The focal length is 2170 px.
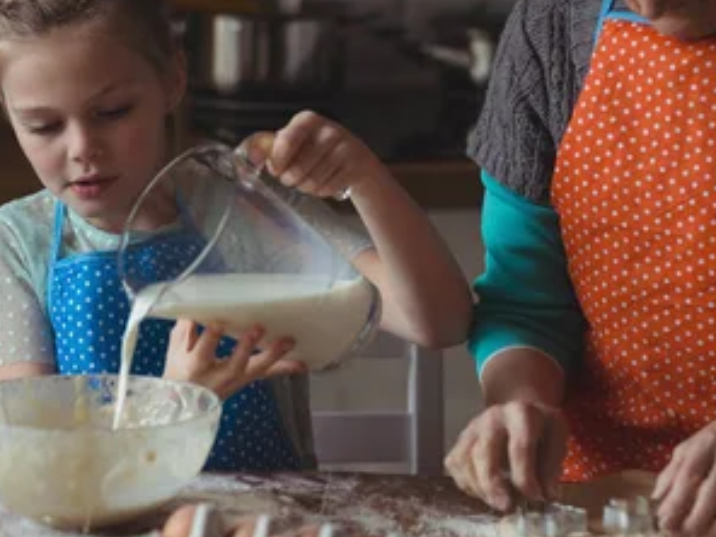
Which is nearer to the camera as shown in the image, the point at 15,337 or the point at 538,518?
the point at 538,518

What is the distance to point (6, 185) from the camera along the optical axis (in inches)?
96.8

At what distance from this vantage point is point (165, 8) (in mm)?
1953

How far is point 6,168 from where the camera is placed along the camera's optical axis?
2527mm

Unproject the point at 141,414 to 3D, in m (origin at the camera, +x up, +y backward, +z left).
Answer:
(-0.11, -1.66, 0.16)

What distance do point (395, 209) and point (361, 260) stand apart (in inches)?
3.2

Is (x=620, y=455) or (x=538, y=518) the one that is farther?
(x=620, y=455)

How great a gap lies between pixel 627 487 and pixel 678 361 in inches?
8.1

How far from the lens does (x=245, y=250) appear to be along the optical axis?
1656 mm

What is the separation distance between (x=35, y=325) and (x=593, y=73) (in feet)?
1.75

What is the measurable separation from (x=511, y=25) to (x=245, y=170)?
39 centimetres

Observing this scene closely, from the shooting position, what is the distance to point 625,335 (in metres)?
1.89

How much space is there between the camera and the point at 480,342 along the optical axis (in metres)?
1.87

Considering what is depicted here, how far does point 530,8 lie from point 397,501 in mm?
512

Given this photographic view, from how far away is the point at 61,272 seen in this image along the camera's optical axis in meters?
1.92

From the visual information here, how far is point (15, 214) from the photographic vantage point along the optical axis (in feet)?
6.43

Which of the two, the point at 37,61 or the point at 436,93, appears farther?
the point at 436,93

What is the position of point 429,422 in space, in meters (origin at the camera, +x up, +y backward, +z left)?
(-0.14, -2.03, -0.07)

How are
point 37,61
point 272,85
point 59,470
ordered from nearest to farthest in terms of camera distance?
point 59,470, point 37,61, point 272,85

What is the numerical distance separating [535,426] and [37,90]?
524 millimetres

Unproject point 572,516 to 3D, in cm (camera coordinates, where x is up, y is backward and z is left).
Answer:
(-18, -157, -15)

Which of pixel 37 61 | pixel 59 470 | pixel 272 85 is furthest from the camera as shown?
pixel 272 85

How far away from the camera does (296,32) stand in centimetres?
280
